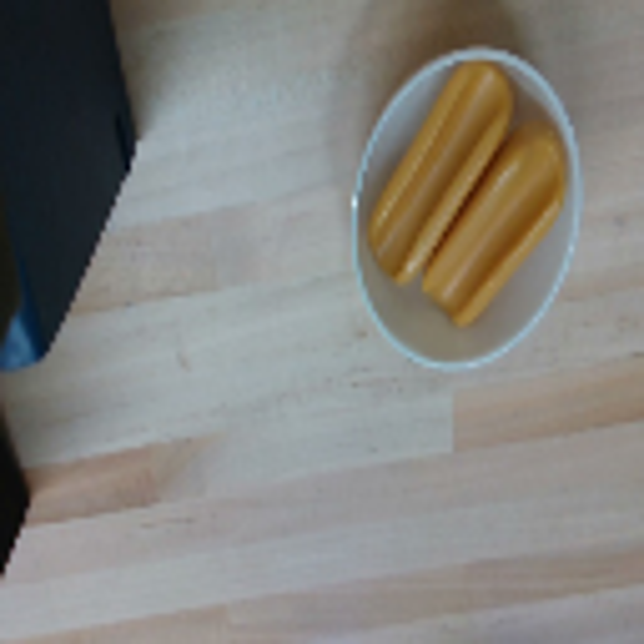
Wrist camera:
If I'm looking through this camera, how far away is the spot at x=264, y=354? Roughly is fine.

about 0.35 metres

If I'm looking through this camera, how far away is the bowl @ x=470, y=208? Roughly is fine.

about 0.29 metres

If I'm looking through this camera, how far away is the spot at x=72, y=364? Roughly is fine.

about 0.35 metres

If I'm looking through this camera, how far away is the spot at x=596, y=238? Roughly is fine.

about 0.33 metres

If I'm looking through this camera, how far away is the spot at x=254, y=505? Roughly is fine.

about 0.39 metres

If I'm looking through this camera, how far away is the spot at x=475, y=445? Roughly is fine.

about 0.37 metres

